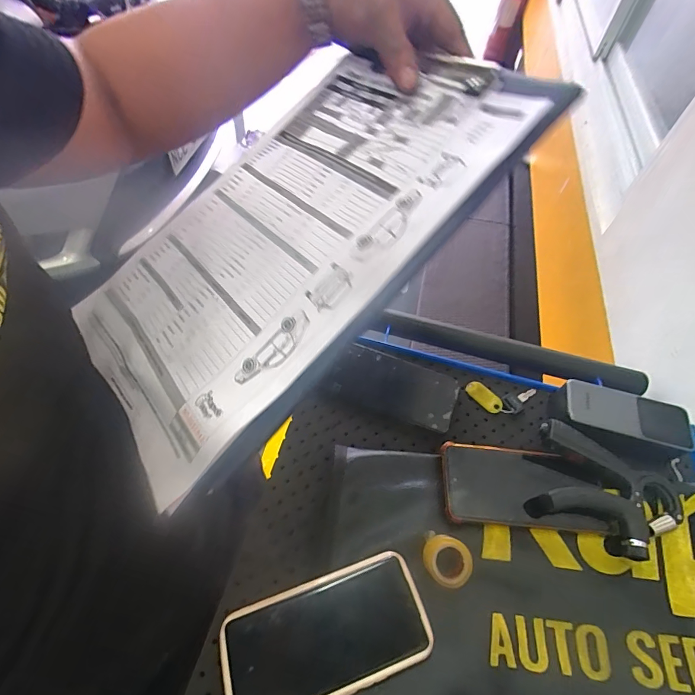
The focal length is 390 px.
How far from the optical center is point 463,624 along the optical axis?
34.6 centimetres

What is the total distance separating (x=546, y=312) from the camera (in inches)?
44.03

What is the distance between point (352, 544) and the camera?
379mm

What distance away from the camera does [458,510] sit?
1.287 feet

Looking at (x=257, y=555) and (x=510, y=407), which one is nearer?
(x=257, y=555)

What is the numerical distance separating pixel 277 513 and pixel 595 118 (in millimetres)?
1251

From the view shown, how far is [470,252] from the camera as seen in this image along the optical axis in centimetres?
138.3

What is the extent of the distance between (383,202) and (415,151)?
0.153 feet

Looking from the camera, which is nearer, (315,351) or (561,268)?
(315,351)

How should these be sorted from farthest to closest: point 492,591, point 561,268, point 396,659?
point 561,268, point 492,591, point 396,659

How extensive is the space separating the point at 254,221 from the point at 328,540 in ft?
0.988

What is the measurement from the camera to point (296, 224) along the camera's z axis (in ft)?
0.981

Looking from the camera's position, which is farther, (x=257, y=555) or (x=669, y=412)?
(x=669, y=412)

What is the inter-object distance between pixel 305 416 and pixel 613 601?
346 millimetres

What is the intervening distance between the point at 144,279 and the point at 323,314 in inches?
7.19

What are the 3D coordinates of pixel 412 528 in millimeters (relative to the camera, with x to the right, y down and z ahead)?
(64, 178, 386)

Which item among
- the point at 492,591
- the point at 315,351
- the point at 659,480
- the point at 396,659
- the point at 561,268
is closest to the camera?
the point at 315,351

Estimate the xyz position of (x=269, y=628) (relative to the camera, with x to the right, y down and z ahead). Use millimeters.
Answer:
(-67, 240, 335)

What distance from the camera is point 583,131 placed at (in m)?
1.087

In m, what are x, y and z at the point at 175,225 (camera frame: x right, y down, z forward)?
(-0.155, -0.110, 0.355)

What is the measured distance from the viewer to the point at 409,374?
0.489 m

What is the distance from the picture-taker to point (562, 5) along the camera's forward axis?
157.8 centimetres

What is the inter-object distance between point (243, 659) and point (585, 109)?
1.432m
